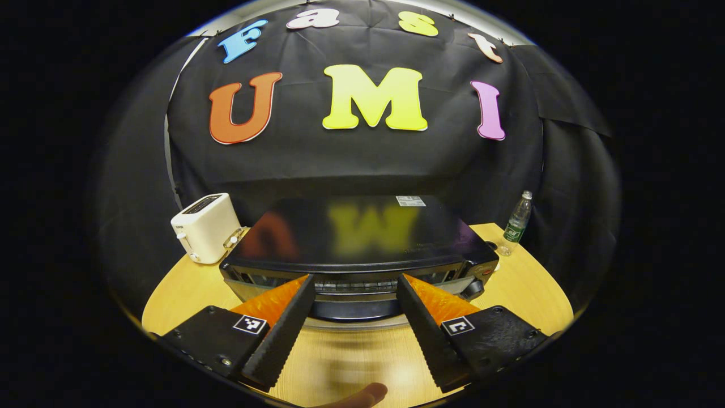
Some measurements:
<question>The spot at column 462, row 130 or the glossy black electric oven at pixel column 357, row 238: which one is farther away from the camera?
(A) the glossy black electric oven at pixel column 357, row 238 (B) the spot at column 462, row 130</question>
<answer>(B) the spot at column 462, row 130</answer>
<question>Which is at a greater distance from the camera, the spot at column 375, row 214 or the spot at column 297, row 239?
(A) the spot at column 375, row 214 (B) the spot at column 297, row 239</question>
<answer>(A) the spot at column 375, row 214</answer>
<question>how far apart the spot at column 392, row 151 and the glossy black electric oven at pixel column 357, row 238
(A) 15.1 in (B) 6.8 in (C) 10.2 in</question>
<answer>(A) 15.1 in</answer>
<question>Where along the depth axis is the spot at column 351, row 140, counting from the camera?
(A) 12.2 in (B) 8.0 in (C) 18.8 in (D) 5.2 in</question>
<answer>(C) 18.8 in</answer>
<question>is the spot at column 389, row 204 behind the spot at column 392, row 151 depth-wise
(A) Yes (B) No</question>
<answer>(B) No</answer>
